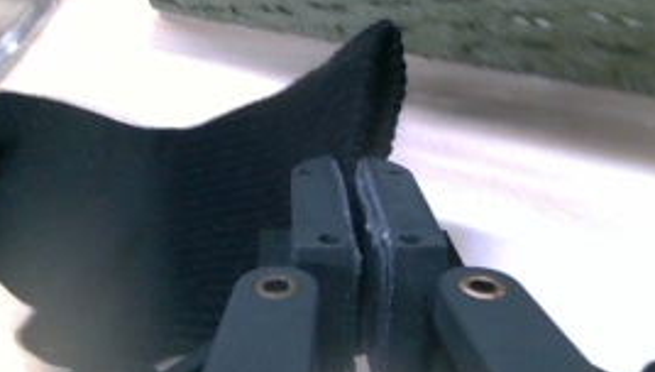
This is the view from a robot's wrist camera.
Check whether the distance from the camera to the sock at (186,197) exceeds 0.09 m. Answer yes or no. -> yes
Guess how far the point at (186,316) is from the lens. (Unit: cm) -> 17.1 cm
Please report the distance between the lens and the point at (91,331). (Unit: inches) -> 7.2 in
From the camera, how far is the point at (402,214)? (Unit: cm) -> 8.4 cm
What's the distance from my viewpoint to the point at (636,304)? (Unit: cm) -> 14.0 cm
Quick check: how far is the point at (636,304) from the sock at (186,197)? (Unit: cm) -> 14.1 cm
